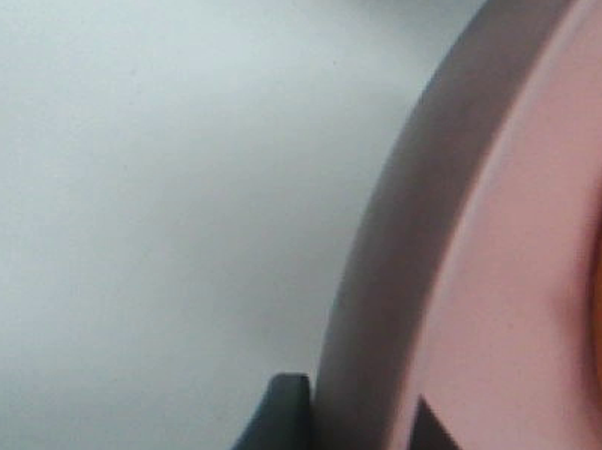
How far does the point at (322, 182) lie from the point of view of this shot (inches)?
11.1 inches.
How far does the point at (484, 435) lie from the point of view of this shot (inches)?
5.5 inches.
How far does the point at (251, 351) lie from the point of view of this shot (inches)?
10.9 inches.
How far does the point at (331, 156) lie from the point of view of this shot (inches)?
11.1 inches.
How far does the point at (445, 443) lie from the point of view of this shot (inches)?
3.7 inches.
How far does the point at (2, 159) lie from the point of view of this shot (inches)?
8.7 inches.
